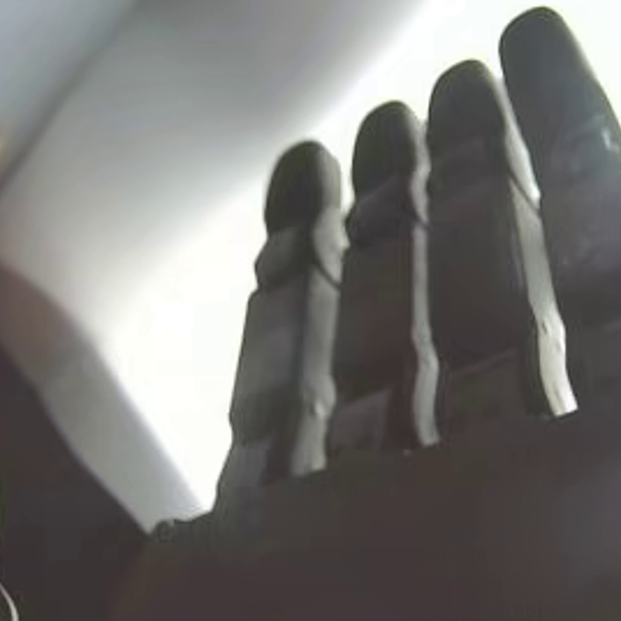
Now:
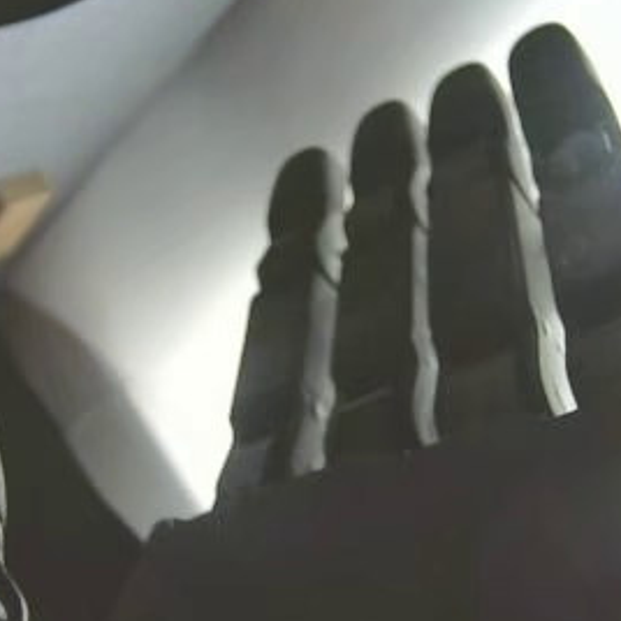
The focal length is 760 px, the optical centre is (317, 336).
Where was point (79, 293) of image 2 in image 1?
[46, 250]
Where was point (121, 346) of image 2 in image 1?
[91, 305]
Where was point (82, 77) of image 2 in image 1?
[23, 9]
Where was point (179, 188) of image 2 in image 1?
[140, 134]
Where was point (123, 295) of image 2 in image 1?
[89, 249]
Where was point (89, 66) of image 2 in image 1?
out of view
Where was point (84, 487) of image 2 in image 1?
[63, 450]
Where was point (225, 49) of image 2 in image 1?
out of view
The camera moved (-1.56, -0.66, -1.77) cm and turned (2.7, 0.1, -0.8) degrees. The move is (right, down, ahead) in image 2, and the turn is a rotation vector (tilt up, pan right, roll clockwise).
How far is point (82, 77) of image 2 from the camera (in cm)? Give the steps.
Same point in image 1: (23, 9)
Lens distortion: small
Corrected for the turn = (23, 9) rotated by (-2.7, -0.1, 0.8) degrees = (31, 46)
Shift in x = 31 − 82 = -51 px
Pixels from centre = 31 − 317 = -286 px
Depth = (focal length × move right − pixels from centre × move ahead) ÷ shift = (760 × (-1.56) − (-286) × (-1.77)) ÷ (-51) = (-1185.6 − 506.22) ÷ (-51) = -1691.82 ÷ (-51) = 33.2 cm
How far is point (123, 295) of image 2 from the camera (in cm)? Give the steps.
Same point in image 1: (89, 249)
Lens distortion: small
Corrected for the turn = (89, 249) rotated by (-2.7, -0.1, 0.8) degrees = (90, 282)
Shift in x = 90 − 123 = -33 px
Pixels from centre = 90 − 317 = -227 px
Depth = (focal length × move right − pixels from centre × move ahead) ÷ shift = (760 × (-1.56) − (-227) × (-1.77)) ÷ (-33) = (-1185.6 − 401.79) ÷ (-33) = -1587.39 ÷ (-33) = 48.1 cm
